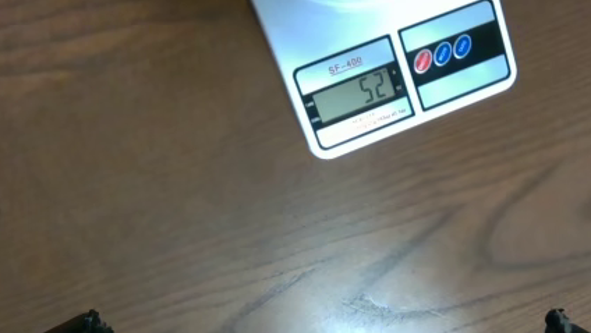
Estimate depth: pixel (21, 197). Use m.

roughly 0.30m

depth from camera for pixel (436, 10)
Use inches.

roughly 11in

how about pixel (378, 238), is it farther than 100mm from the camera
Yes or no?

yes

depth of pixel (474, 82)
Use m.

roughly 0.30m

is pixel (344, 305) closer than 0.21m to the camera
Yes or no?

no

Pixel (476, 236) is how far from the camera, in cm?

roughly 32cm

